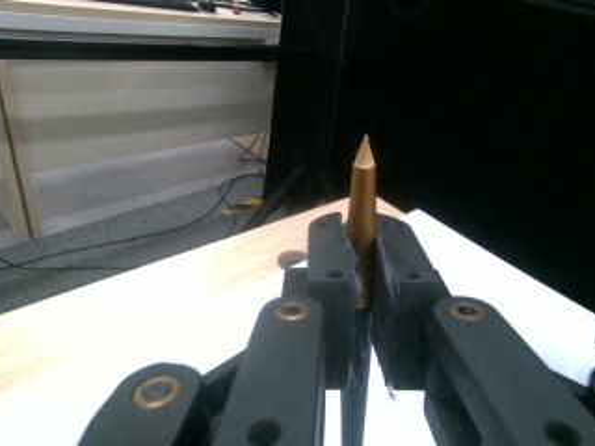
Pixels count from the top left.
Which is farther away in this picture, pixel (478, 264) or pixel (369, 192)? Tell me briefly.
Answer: pixel (478, 264)
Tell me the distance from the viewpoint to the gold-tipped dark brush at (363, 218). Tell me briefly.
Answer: Roughly 9.5 centimetres.
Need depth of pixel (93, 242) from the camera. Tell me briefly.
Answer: It's about 148.9 centimetres away.
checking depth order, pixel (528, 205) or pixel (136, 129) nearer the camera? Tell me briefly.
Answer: Pretty sure it's pixel (528, 205).
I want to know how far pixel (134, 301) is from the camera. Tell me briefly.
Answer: It's roughly 42.1 centimetres from the lens.
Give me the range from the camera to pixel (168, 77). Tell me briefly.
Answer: Looks like 148.7 centimetres.
